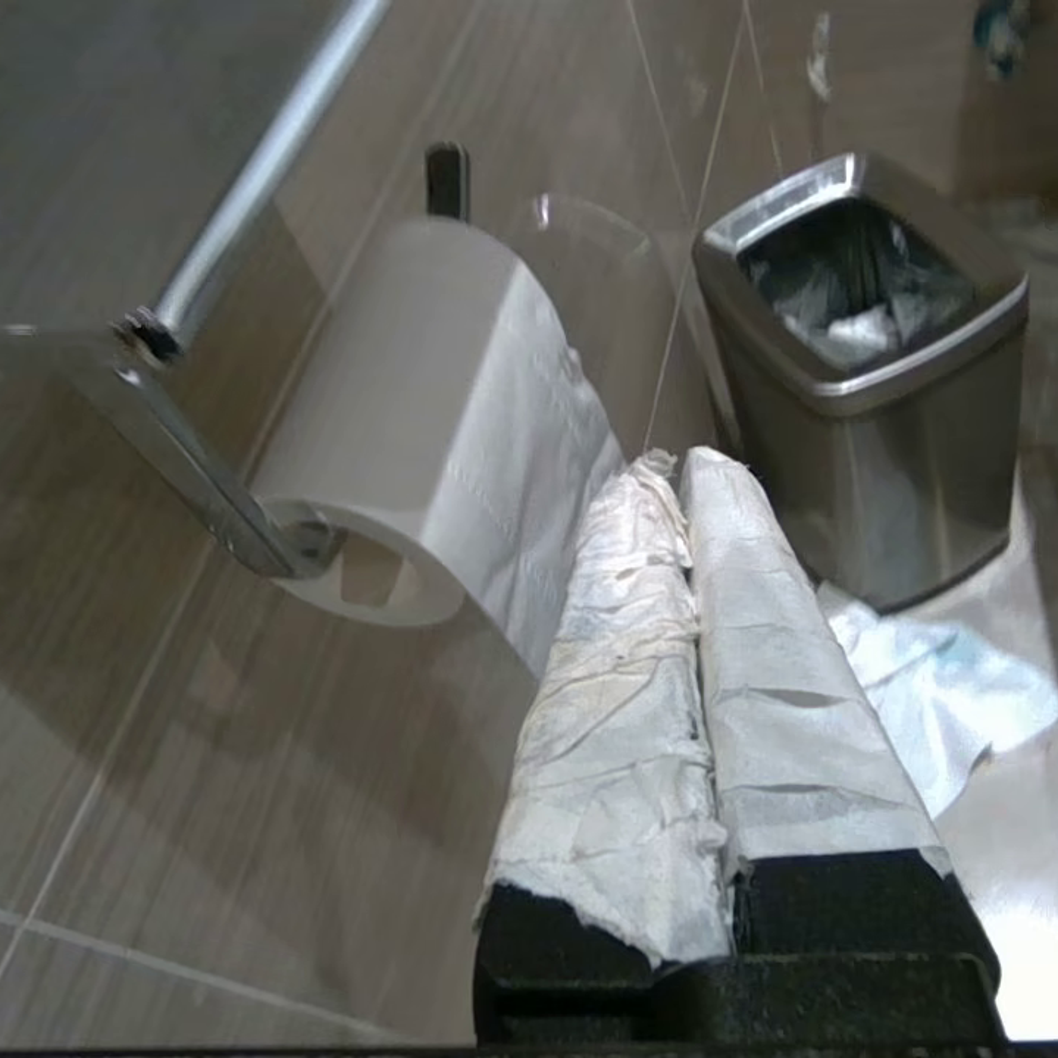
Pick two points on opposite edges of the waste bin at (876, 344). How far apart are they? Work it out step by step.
True size ~ 36.7 cm
Edges: (801, 172), (975, 571)
Size in the image = sqrt((975 - 801)**2 + (571 - 172)**2) = 435 px
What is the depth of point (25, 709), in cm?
23.4
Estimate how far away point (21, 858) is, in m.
0.233
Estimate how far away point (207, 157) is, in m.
0.158
